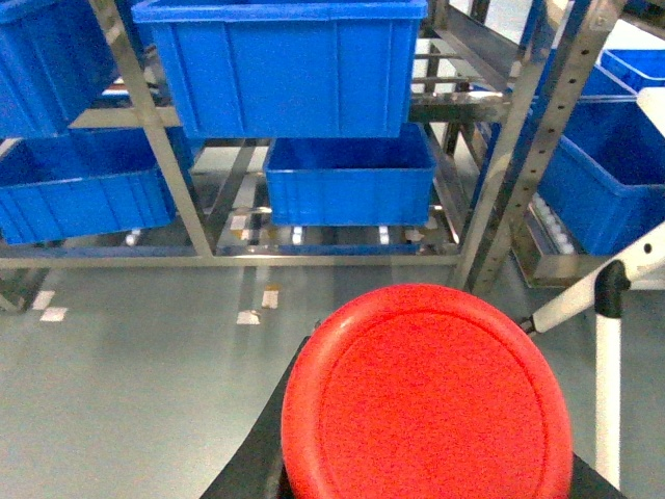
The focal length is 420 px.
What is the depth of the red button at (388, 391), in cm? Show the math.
True size ≈ 4.1 cm
Endpoints: (286, 391), (560, 391)
Apparent size = 560 - 286 = 274 px
Depth = focal length · true size / apparent size = 420 · 4.1 / 274 = 6.3 cm
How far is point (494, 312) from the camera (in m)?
0.066
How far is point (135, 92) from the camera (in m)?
0.702
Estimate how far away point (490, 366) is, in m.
0.064
